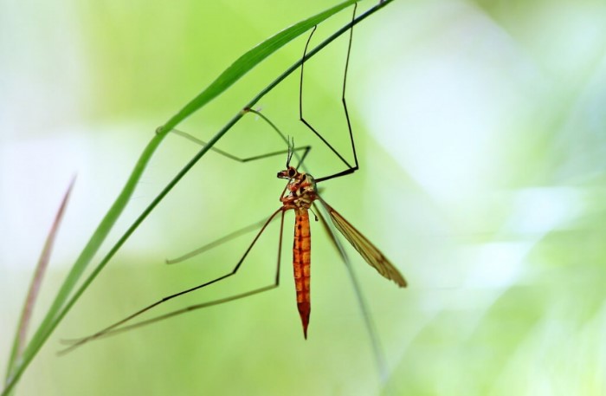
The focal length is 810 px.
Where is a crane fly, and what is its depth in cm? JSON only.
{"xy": [301, 246], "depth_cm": 8.9}
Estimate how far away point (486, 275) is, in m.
0.10
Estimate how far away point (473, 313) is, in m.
0.11
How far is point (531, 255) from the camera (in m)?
0.10
